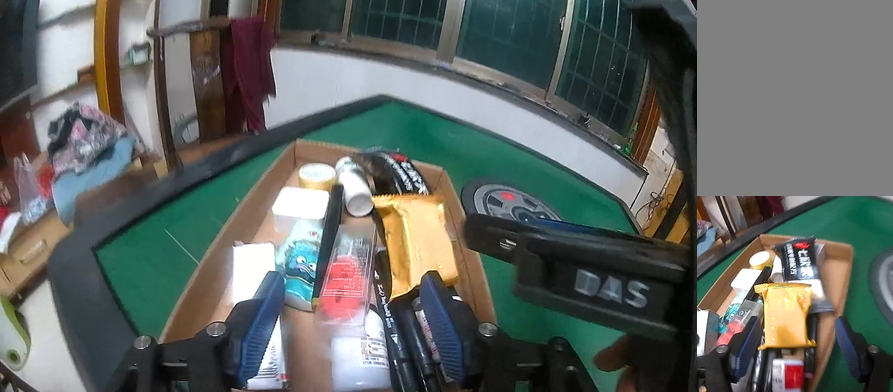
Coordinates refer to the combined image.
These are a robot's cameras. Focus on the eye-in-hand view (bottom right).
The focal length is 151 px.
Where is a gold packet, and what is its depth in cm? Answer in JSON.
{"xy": [787, 316], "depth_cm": 15.6}
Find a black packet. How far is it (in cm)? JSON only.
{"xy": [800, 262], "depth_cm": 21.4}
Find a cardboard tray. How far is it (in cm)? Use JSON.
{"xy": [836, 277], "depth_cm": 24.4}
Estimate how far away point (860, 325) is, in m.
0.184
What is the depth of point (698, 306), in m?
0.200
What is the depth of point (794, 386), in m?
0.117
